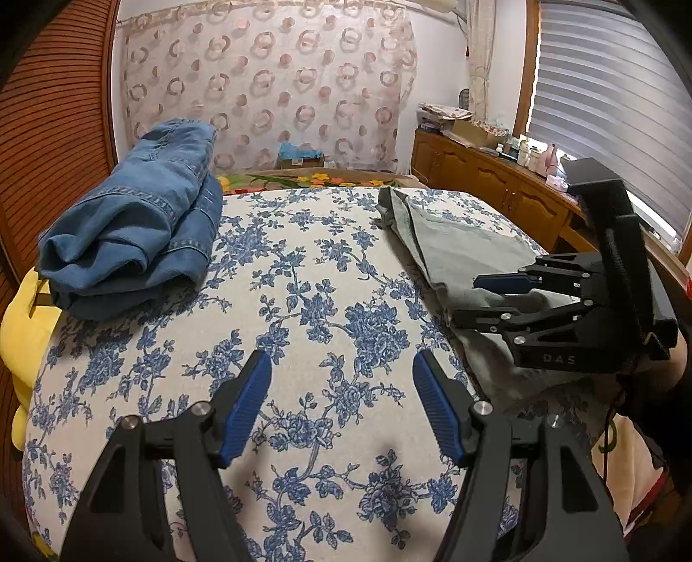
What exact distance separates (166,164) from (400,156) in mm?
2268

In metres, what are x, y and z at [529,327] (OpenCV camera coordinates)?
(0.119, 0.026, 0.139)

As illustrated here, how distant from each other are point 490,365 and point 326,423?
0.416 ft

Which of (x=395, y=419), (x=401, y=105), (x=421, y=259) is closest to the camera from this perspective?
(x=395, y=419)

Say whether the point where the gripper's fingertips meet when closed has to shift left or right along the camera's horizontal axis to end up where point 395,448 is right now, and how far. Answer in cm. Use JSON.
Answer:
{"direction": "right", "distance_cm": 3.1}

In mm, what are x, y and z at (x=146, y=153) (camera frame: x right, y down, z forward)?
(-262, -178, 246)

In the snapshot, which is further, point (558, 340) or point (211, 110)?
point (211, 110)

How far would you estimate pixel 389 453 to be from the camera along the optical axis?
0.430 ft

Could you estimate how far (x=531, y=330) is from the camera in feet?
0.451

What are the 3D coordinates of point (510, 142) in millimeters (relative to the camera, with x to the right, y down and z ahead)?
(1202, -1043, 1417)

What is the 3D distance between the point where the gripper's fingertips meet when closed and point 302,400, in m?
0.050

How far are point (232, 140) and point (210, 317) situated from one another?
1.980 meters

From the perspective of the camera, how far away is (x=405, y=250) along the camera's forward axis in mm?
296

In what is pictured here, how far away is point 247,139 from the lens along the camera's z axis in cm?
168.4

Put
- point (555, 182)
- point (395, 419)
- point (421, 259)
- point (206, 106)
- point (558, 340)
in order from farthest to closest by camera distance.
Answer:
1. point (206, 106)
2. point (555, 182)
3. point (421, 259)
4. point (395, 419)
5. point (558, 340)

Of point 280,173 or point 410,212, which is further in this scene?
point 280,173

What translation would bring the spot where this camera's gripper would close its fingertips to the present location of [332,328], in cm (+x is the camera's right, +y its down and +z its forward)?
(-0.8, -0.3, 7.1)

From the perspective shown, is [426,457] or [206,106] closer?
[426,457]

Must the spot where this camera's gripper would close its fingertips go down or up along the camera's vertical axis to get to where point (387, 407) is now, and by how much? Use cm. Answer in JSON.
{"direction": "down", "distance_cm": 4.2}

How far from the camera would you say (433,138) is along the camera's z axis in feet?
5.934

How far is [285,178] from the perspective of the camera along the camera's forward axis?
4.043 ft

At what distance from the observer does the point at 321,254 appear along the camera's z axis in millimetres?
273

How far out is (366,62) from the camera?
1.478 m

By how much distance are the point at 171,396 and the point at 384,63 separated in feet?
7.573

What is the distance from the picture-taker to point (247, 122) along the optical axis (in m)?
1.597

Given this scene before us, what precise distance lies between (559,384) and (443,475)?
13.0 centimetres

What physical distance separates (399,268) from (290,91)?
77.16 inches
